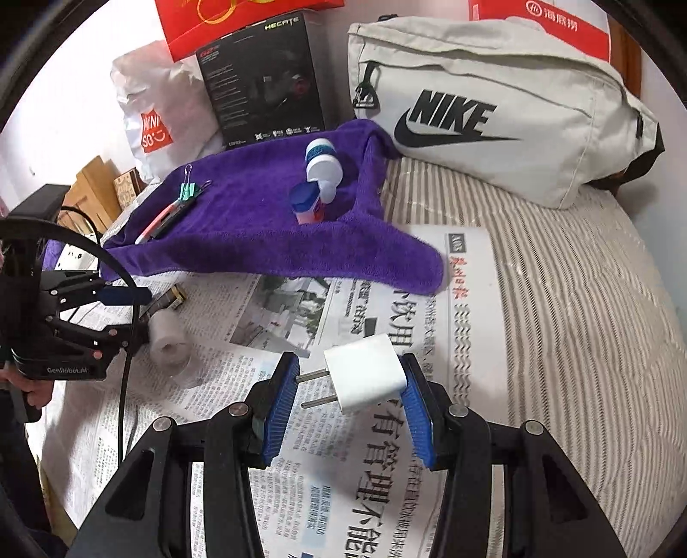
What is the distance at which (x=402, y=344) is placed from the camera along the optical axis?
148 mm

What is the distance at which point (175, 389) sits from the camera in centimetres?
14.5

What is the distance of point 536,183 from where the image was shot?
7.95 inches

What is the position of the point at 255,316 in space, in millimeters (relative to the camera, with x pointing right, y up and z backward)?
(-66, -17, -178)

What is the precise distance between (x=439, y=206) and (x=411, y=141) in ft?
0.327

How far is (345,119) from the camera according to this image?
1.414 feet

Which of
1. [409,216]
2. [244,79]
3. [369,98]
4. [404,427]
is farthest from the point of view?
[244,79]

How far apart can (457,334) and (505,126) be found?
0.205 meters

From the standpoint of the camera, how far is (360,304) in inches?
6.71

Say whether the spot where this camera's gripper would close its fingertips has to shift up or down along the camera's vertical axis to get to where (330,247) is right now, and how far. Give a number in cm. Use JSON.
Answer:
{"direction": "up", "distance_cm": 6.6}

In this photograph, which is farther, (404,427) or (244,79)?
(244,79)

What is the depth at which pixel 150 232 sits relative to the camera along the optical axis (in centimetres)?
26.9

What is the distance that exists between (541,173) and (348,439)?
0.279 meters

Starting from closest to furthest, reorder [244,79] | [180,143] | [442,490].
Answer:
[442,490]
[244,79]
[180,143]

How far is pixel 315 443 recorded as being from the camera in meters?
0.118

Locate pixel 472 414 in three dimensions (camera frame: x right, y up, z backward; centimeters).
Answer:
(3.9, -3.9, -7.1)

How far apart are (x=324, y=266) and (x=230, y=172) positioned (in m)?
0.271

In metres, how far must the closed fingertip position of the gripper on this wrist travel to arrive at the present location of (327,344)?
0.031

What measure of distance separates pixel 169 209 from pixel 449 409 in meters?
0.385

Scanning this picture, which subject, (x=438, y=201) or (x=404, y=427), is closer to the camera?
(x=404, y=427)

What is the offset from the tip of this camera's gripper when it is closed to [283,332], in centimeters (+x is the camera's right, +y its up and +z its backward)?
(-4.4, 1.0, -3.7)

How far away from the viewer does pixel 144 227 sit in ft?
0.927

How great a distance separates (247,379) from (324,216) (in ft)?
0.494

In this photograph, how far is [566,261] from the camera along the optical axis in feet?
0.558

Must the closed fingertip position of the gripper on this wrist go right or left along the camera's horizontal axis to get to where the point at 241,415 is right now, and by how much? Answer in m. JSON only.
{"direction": "left", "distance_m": 0.035}

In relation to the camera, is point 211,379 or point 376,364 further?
point 211,379

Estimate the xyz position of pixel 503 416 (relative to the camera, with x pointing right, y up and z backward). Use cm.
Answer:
(8.2, -6.6, -11.1)
